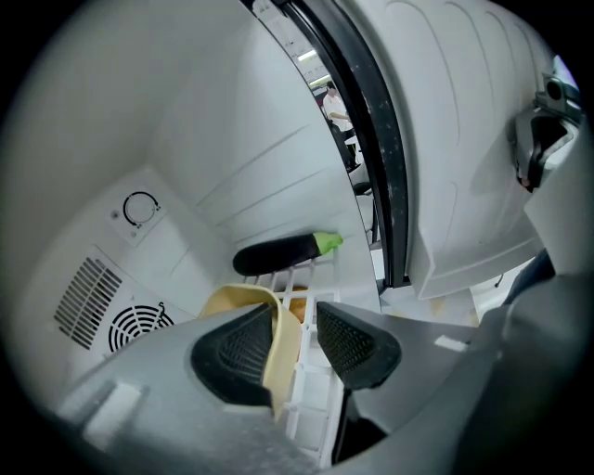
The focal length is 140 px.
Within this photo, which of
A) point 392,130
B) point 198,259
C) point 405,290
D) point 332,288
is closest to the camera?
point 392,130

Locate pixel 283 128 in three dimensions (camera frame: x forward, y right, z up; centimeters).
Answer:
(10.0, -1.1, 8.9)

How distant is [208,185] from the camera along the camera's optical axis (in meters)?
0.15

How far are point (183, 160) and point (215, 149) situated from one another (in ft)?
0.17

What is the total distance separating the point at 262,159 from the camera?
121 millimetres

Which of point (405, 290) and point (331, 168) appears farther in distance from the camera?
point (405, 290)

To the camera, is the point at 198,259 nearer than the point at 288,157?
No

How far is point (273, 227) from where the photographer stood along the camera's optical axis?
0.18 metres

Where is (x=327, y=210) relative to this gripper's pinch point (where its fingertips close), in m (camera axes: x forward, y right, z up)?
(0.043, 0.026, 0.081)

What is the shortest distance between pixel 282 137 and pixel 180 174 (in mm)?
138

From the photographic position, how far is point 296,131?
0.332 feet

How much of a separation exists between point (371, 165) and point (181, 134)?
19.5cm

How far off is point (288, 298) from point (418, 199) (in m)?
0.18

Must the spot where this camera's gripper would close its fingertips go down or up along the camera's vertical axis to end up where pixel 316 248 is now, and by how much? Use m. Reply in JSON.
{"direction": "up", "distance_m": 0.039}

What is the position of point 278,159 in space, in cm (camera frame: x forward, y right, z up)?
(12.0, -1.6, 7.1)

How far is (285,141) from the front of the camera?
0.11 m

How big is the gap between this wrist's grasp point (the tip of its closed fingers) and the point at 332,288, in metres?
0.04

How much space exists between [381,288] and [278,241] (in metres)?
0.26

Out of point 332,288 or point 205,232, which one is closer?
point 332,288

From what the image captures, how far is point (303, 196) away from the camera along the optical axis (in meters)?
0.14

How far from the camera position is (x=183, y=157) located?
0.403ft

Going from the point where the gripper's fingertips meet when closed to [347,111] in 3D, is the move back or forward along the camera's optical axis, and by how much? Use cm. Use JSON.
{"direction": "back", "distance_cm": 2.3}

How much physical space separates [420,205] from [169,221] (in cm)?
30.2

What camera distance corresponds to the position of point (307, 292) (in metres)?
0.14

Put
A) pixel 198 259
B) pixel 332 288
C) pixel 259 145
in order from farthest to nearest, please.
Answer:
pixel 198 259, pixel 332 288, pixel 259 145

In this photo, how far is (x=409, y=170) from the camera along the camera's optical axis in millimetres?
103

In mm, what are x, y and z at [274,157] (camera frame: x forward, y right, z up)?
(119, -21, 72)
